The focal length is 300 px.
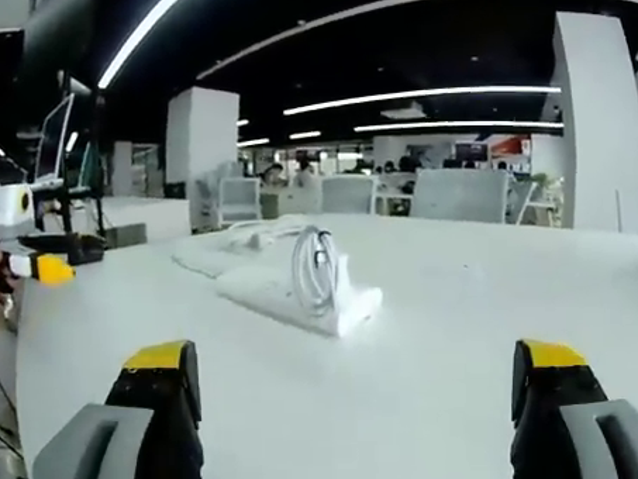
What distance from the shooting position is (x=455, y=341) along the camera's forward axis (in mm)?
246

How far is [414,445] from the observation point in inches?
5.37

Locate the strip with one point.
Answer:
[316, 300]

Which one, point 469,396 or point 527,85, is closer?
point 469,396

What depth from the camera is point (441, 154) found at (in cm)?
430.0

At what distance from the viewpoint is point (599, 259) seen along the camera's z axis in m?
0.402

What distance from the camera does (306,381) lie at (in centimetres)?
21.0

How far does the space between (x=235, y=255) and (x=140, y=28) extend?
333.1 centimetres

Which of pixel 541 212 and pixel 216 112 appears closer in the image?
pixel 541 212

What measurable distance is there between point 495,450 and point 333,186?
202.0 centimetres

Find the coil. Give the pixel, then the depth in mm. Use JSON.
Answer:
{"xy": [316, 261], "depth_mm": 247}

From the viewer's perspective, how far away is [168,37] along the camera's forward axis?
2.707m

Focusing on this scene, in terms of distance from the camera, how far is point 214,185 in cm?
370.8

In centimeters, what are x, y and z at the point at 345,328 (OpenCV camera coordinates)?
(2.4, 8.7, 28.0)

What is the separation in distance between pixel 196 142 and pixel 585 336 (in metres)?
4.980

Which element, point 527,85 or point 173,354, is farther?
point 527,85

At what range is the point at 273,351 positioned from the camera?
9.90 inches

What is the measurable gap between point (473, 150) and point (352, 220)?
12.973 feet

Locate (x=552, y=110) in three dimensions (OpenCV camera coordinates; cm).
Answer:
(350.6, -193.0, 318.0)
